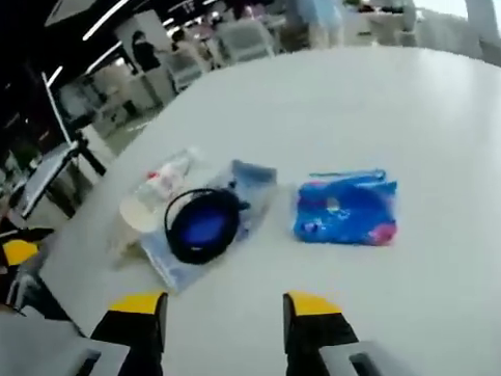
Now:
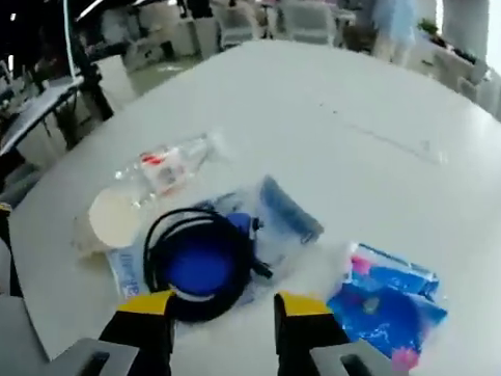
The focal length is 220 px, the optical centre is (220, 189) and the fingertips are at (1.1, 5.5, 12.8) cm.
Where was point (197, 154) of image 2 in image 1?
[183, 165]
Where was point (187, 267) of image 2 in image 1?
[196, 228]
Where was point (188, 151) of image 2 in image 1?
[176, 163]
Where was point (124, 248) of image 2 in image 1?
[151, 233]
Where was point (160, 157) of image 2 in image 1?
[159, 171]
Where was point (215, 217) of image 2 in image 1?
[205, 192]
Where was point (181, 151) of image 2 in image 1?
[172, 164]
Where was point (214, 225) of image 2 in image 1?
[206, 197]
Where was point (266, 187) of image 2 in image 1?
[234, 166]
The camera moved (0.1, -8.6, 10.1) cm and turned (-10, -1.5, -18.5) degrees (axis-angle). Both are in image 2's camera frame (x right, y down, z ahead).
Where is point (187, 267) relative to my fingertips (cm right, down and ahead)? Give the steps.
Same point in image 1: (196, 228)
Lens distortion: small
Corrected for the turn = (196, 228) rotated by (10, 1.5, 18.5) degrees = (197, 181)
Parallax in y = 181 − 267 = -86 px
Pixels from centre = 181 − 189 = -8 px
Depth = (focal length × move down − pixels from centre × move ahead) ÷ parallax = (220 × (-8.6) − (-8) × 10.1) ÷ (-86) = (-1892 − (-80.8)) ÷ (-86) = -1811.2 ÷ (-86) = 21.1 cm
Right of the camera ≈ -3.3 cm
Down from the camera ≈ 7.9 cm
Offset = (right, down, depth) − fingertips = (-3.3, 7.9, 21.1) − (1.1, 5.5, 12.8) = (-4.4, 2.4, 8.3) cm
If I closed now, would that point be between the fingertips? no
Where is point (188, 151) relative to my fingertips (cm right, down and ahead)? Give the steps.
Same point in image 1: (176, 163)
Lens distortion: small
Corrected for the turn = (176, 163) rotated by (10, 1.5, 18.5) degrees = (197, 111)
Parallax in y = 111 − 151 = -40 px
Pixels from centre = 111 − 189 = -78 px
Depth = (focal length × move down − pixels from centre × move ahead) ÷ parallax = (220 × (-8.6) − (-78) × 10.1) ÷ (-40) = (-1892 − (-787.8)) ÷ (-40) = -1104.2 ÷ (-40) = 27.6 cm
Right of the camera ≈ -4.1 cm
Down from the camera ≈ -4.9 cm
Offset = (right, down, depth) − fingertips = (-4.1, -4.9, 27.6) − (1.1, 5.5, 12.8) = (-5.2, -10.4, 14.8) cm
If I closed now, would that point be between the fingertips? no
